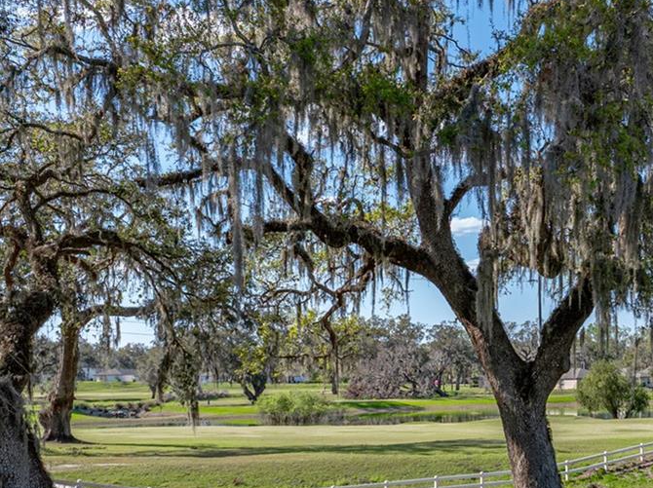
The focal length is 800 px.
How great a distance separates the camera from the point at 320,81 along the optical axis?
39.9ft

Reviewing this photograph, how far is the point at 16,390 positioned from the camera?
1374cm

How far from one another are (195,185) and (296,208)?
1.76m

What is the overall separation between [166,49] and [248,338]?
5585mm

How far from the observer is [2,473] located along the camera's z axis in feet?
43.0

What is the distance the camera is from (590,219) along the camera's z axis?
1106cm

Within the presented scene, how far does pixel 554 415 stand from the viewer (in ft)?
197

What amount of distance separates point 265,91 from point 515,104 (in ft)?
11.6

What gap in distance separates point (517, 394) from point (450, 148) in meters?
5.02

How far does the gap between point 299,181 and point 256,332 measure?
4.34m

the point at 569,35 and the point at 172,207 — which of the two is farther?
the point at 172,207

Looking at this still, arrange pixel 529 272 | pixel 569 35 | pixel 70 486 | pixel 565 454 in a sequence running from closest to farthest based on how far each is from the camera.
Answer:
1. pixel 569 35
2. pixel 529 272
3. pixel 70 486
4. pixel 565 454

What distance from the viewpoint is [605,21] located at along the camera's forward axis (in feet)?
36.8

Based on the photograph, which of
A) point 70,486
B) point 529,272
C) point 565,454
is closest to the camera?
point 529,272

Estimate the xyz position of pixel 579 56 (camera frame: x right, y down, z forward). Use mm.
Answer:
(3476, -2538, 11035)

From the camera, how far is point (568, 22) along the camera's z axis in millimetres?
11194

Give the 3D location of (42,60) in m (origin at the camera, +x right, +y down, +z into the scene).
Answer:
(-4.20, -2.68, 14.06)

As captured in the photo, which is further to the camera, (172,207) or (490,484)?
(490,484)

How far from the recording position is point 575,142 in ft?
35.8

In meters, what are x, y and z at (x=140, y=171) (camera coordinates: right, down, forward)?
(-3.00, -1.11, 14.80)

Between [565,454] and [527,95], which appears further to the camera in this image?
[565,454]

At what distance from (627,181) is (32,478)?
33.1 feet

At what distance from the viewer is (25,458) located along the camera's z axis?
1327 centimetres
